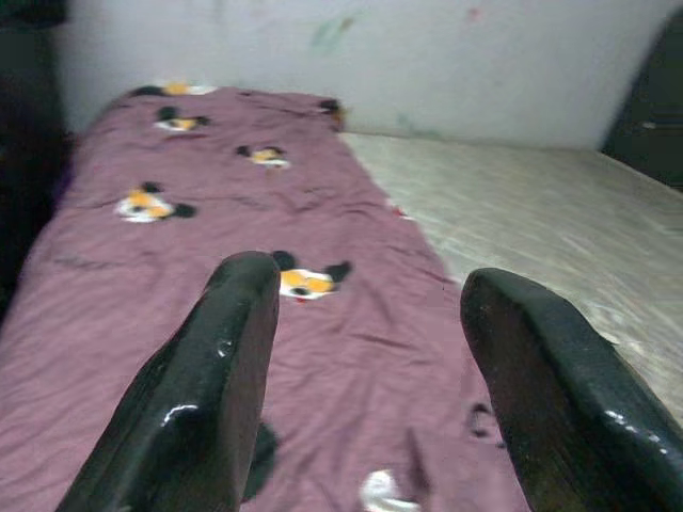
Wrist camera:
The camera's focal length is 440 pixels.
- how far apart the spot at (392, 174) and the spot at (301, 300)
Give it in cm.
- Around 61.7 cm
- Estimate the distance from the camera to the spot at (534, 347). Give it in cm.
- Around 7.0 cm
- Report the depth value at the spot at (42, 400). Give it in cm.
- Around 44.8 cm
